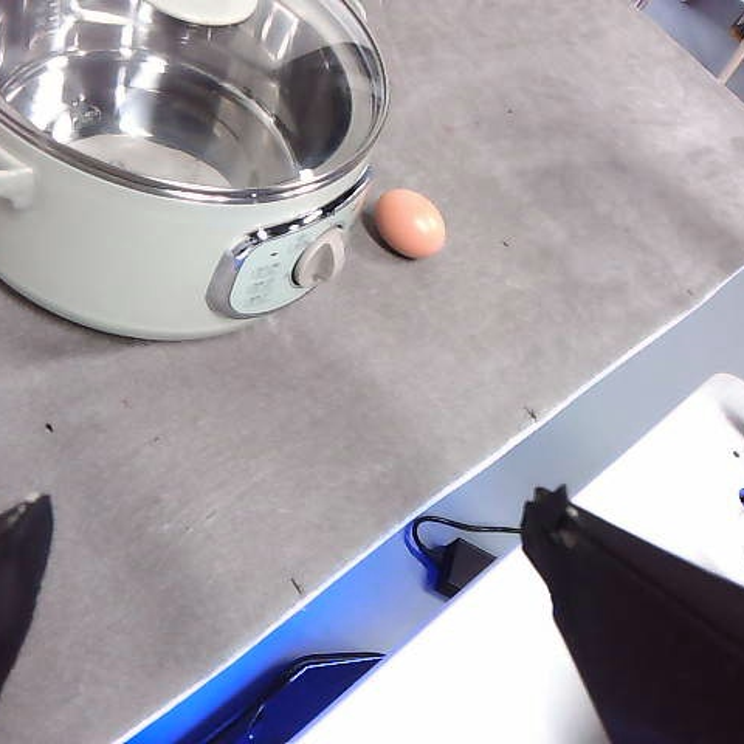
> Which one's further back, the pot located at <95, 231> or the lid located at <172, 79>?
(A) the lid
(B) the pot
(A)
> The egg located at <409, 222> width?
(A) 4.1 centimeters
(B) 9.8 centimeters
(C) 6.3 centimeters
(C)
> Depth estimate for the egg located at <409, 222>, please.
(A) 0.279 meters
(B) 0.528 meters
(B)
